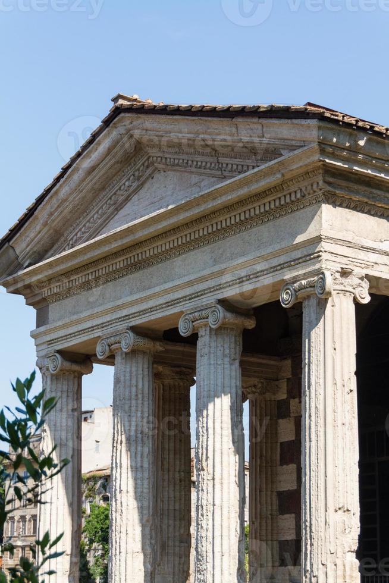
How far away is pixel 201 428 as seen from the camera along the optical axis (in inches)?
616

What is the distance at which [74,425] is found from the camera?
1950 cm

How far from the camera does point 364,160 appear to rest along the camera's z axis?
45.8 feet

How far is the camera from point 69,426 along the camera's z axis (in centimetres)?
1944

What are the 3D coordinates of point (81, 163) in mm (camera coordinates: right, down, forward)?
(-2097, -2385, 18672)

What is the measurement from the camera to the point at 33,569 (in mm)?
6227

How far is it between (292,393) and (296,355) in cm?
77

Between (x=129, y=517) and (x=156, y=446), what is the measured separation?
287cm

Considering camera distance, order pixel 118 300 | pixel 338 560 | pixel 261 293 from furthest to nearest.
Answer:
1. pixel 118 300
2. pixel 261 293
3. pixel 338 560

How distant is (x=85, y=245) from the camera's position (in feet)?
60.2

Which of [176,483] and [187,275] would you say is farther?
[176,483]

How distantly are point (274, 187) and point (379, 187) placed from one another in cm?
151

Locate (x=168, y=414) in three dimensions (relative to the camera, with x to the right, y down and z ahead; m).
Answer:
(-0.52, 2.47, 20.08)

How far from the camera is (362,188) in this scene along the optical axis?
14242 millimetres

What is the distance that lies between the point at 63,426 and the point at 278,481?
14.2ft

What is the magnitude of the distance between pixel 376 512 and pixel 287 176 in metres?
7.31

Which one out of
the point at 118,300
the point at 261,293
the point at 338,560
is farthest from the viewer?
the point at 118,300

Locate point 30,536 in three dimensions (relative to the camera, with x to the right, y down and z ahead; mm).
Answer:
(-7607, 11363, 46594)

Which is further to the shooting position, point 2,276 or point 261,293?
point 2,276

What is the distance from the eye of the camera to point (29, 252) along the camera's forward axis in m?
20.2

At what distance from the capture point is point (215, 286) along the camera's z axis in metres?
15.8

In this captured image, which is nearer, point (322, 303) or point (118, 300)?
point (322, 303)

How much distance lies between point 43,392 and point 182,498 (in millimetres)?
13424
